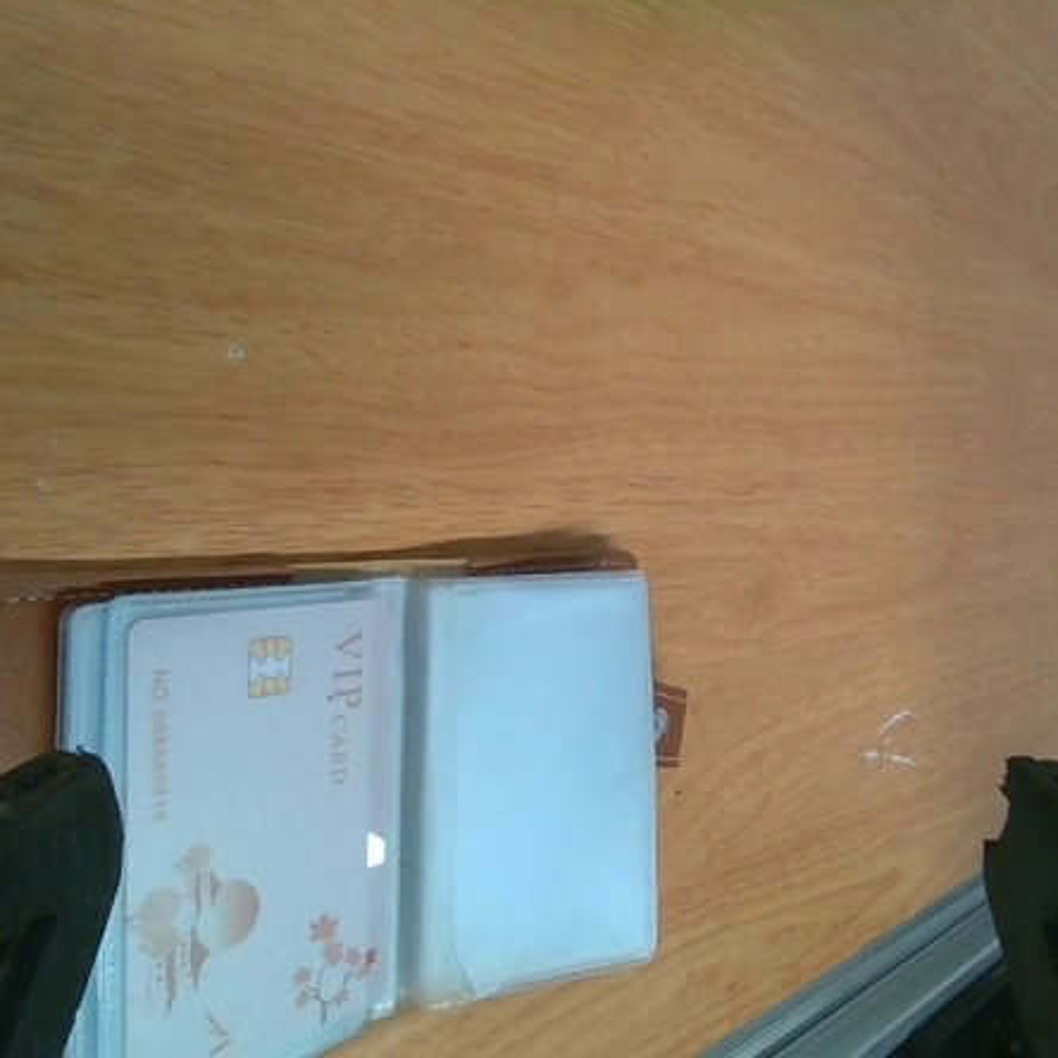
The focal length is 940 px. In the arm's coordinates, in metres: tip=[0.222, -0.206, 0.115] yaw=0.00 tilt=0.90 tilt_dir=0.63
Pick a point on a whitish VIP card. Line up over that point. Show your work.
Whitish VIP card: at (258, 737)
Going straight down, the gripper lands at: (163, 680)
Offset right in the picture: about 0.018 m
Offset up in the picture: about -0.013 m
Picture right, in the arm's axes = (cos(yaw), sin(yaw)) = (cos(0.00), sin(0.00)) = (1.000, 0.000)
Picture up, in the arm's axes = (-sin(yaw), cos(yaw)) = (0.000, 1.000)
Move = offset right * picture right + offset up * picture up = 0.018 * (1.000, 0.000) + (-0.013) * (0.000, 1.000) = (0.018, -0.013) m
New position = tip + move = (0.222, -0.206) + (0.018, -0.013) = (0.240, -0.219) m
Distance to move = sqrt(0.018^2 + (-0.013)^2) = 0.022 m
Lined up before the move (within 0.02 m)? 0.022 >= 0.02, so no
